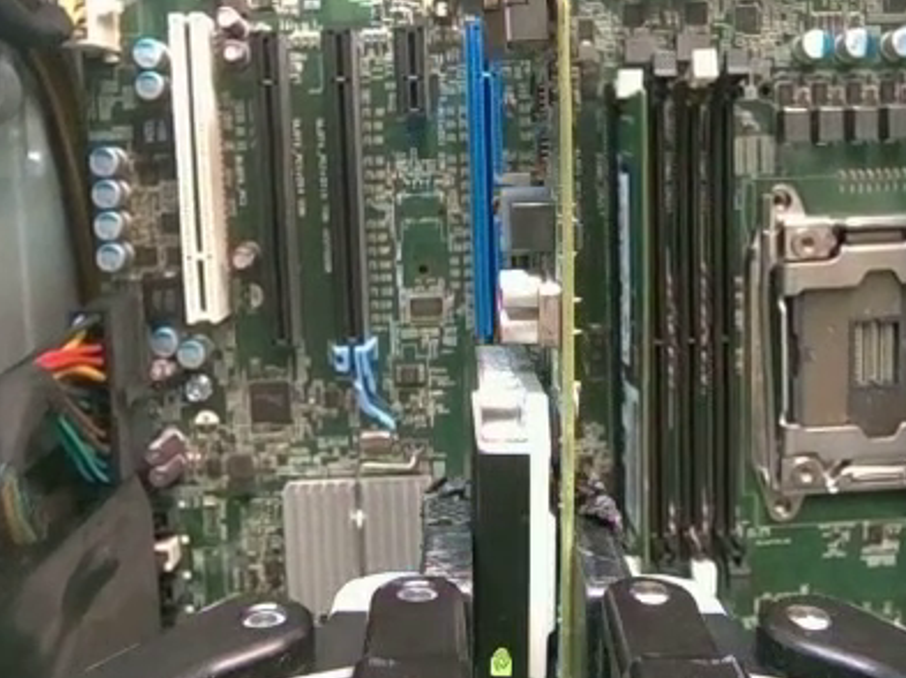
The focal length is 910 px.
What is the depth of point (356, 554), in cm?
27.1
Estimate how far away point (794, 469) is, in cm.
27.2
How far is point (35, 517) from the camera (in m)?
0.20
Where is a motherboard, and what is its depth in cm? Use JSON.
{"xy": [851, 54], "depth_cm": 25.9}
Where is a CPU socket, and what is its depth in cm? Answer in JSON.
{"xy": [872, 319], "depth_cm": 27.2}
